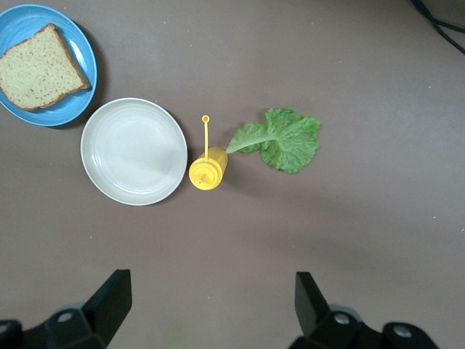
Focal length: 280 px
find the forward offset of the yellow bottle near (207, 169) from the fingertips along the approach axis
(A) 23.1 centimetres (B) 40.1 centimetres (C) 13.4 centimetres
(A) 23.1 centimetres
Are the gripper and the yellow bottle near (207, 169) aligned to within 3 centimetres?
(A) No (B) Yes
(A) No
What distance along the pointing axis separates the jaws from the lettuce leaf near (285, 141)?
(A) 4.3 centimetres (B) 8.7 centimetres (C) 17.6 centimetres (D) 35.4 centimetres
(D) 35.4 centimetres
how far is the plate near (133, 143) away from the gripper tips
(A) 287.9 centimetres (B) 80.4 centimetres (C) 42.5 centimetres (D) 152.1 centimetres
(C) 42.5 centimetres
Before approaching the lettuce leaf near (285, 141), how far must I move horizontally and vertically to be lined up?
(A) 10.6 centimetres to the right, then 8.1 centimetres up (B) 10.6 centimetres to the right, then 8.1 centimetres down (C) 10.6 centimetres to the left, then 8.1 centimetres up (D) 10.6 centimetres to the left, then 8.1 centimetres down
(A) 10.6 centimetres to the right, then 8.1 centimetres up
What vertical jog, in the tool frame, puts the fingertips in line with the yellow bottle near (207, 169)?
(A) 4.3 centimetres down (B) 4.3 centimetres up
(B) 4.3 centimetres up
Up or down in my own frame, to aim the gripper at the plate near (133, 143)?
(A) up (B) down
(A) up
